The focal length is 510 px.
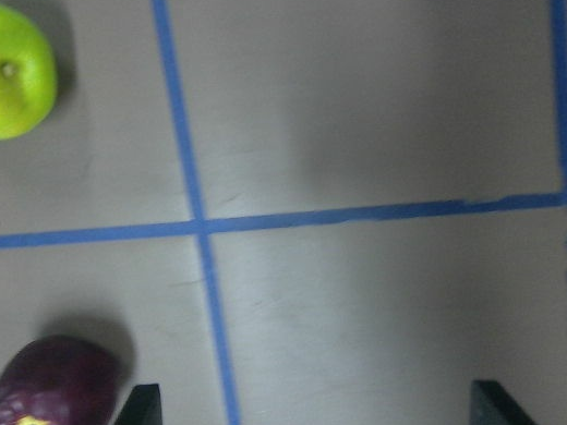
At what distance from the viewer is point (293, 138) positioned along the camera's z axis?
328 millimetres

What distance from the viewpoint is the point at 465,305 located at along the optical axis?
339mm

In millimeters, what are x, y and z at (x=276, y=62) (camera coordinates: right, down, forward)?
(-5, -95, 320)

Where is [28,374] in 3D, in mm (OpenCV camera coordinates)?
(-157, 100, 308)

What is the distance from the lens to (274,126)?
32.7 centimetres

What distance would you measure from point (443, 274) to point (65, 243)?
0.260 m

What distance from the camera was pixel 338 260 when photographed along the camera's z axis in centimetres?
34.0

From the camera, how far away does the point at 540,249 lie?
32.8cm

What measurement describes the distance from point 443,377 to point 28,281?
301mm

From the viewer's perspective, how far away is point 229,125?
12.97 inches

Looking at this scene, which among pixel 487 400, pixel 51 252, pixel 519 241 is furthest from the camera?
pixel 51 252

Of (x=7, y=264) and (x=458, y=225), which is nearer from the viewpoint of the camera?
(x=458, y=225)

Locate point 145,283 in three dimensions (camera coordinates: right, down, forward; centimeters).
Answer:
(-9.7, 5.0, 35.5)

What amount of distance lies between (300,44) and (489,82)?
0.118 meters

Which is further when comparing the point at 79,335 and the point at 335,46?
the point at 79,335

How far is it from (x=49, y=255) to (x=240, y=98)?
177 mm

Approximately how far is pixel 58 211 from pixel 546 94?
0.328m

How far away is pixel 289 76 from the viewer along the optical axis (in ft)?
1.052

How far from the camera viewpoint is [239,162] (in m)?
0.334

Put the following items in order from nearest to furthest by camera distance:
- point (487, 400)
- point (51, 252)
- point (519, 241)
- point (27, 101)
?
point (487, 400)
point (27, 101)
point (519, 241)
point (51, 252)

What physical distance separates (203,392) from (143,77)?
226mm

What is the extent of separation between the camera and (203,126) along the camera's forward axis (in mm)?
331

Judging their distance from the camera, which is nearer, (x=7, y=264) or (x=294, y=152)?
(x=294, y=152)
